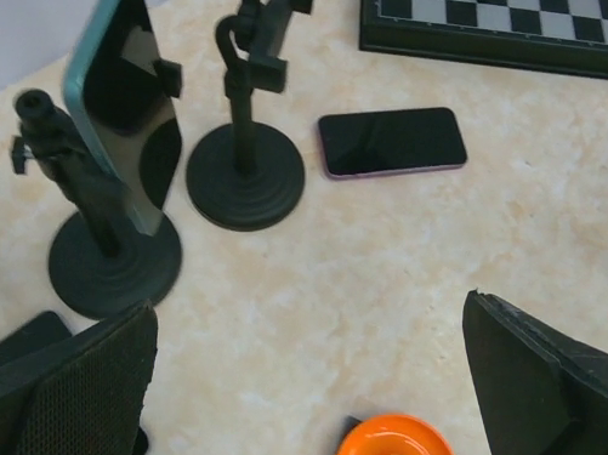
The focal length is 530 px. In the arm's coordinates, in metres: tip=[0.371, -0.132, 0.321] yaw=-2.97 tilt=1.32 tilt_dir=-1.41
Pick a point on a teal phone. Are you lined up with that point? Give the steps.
Teal phone: at (120, 85)
Where the gripper would land, going straight down: (297, 426)
Gap right in the image ≈ -0.086 m
Gap up in the image ≈ 0.115 m
Image right, in the arm's axes = (cos(yaw), sin(yaw)) = (cos(-2.97), sin(-2.97)) = (-0.985, -0.171)
Image up, in the arm's axes = (-sin(yaw), cos(yaw)) = (0.171, -0.985)
Move = gap right × image right + gap up × image up = -0.086 × (-0.985, -0.171) + 0.115 × (0.171, -0.985) = (0.104, -0.099) m
Goal = tip + move = (0.371, -0.132) + (0.104, -0.099) = (0.475, -0.231) m
Length of the move = √(0.104² + (-0.099)²) = 0.144 m
Lined up (within 0.02 m)? 0.144 ≥ 0.02, so no
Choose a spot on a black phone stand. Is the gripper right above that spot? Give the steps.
Black phone stand: at (245, 166)
Where the gripper would land, going straight down: (297, 426)
Gap right in the image ≈ -0.052 m
Gap up in the image ≈ 0.216 m
Image right, in the arm's axes = (cos(yaw), sin(yaw)) = (cos(-2.97), sin(-2.97)) = (-0.985, -0.171)
Image up, in the arm's axes = (-sin(yaw), cos(yaw)) = (0.171, -0.985)
Move = gap right × image right + gap up × image up = -0.052 × (-0.985, -0.171) + 0.216 × (0.171, -0.985) = (0.088, -0.204) m
Goal = tip + move = (0.371, -0.132) + (0.088, -0.204) = (0.459, -0.336) m
Length of the move = √(0.088² + (-0.204)²) = 0.222 m
Lined up (within 0.02 m)? 0.222 ≥ 0.02, so no
